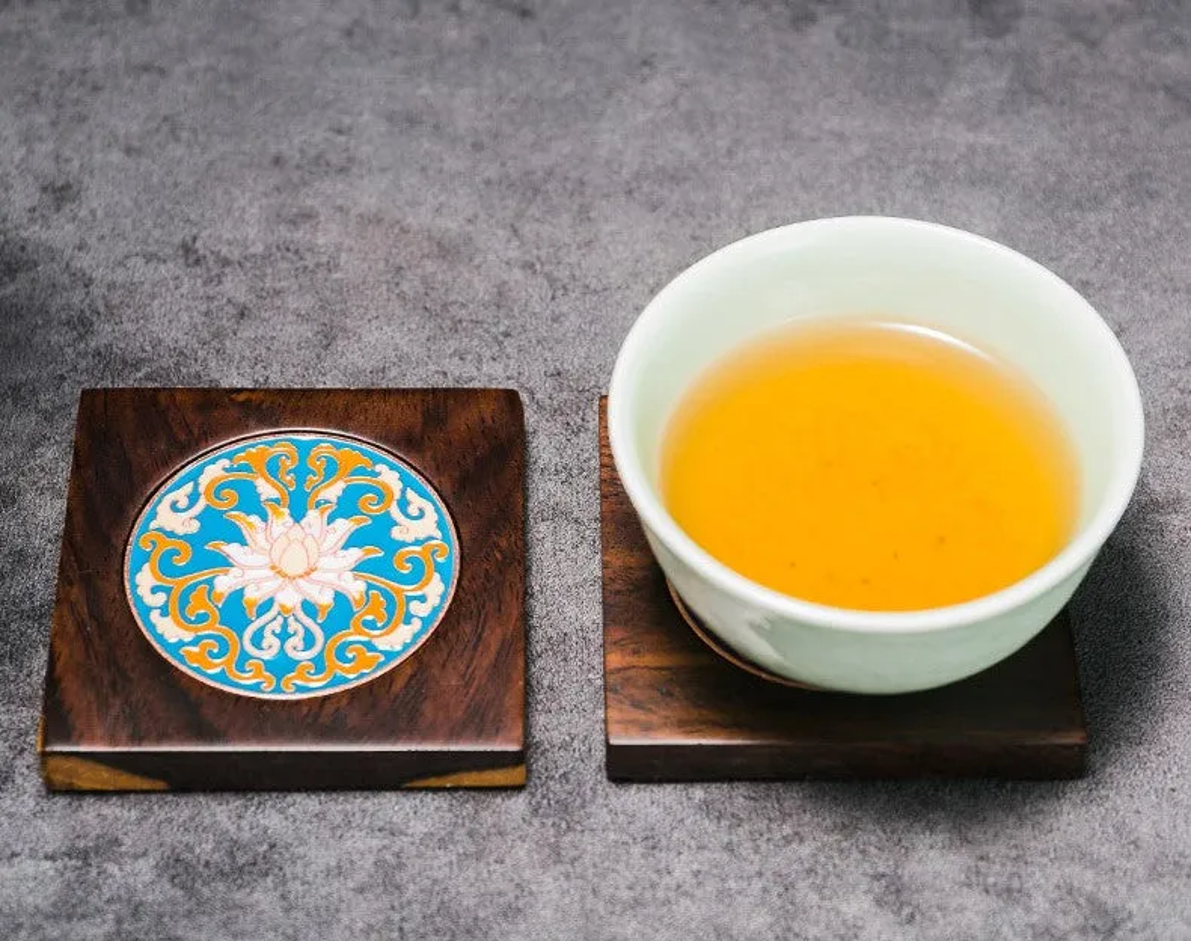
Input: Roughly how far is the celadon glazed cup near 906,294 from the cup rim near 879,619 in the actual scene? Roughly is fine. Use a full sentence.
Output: Measured in 3D, the distance from the celadon glazed cup near 906,294 to the cup rim near 879,619 is 79 millimeters.
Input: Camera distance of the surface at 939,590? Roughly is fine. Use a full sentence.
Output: As far as I can tell, the surface at 939,590 is 476 millimeters from the camera.
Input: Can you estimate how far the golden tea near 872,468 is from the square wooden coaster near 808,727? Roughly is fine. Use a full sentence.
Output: The segment joining the square wooden coaster near 808,727 and the golden tea near 872,468 has a length of 48 millimeters.
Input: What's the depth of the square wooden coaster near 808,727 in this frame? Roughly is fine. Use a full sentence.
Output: The square wooden coaster near 808,727 is at a depth of 488 millimeters.
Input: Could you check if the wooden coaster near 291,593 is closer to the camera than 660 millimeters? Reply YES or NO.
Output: YES
